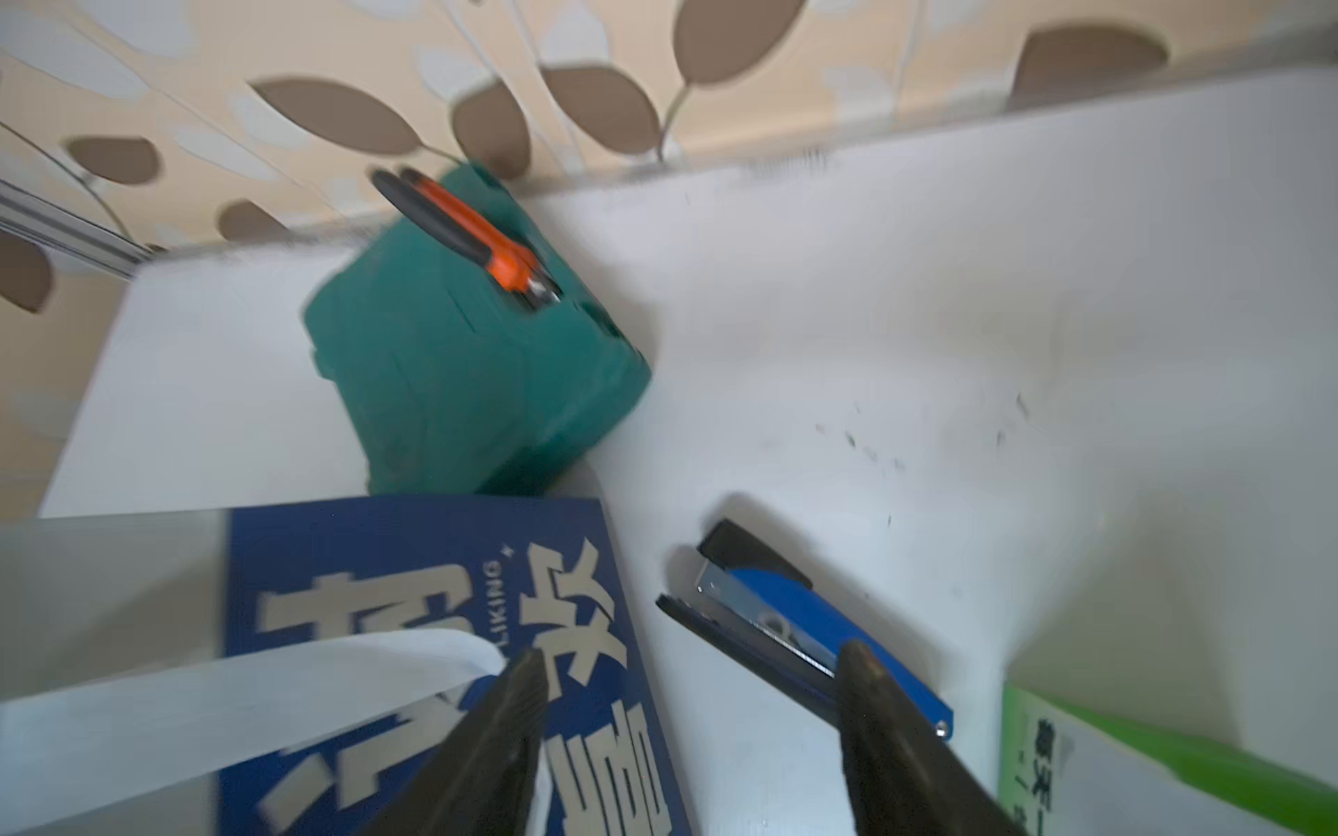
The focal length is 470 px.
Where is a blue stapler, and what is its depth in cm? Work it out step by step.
Pixel: (755, 607)
Endpoints: (786, 693), (842, 614)
Apparent span = sqrt((842 - 786)^2 + (693 - 614)^2) = 97 px
Physical span: about 4.9 cm
Depth = focal length * physical span / apparent span = 470 * 4.9 / 97 = 23.7 cm
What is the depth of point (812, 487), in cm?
29.7
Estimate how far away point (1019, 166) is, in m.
0.33
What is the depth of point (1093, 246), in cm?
29.9
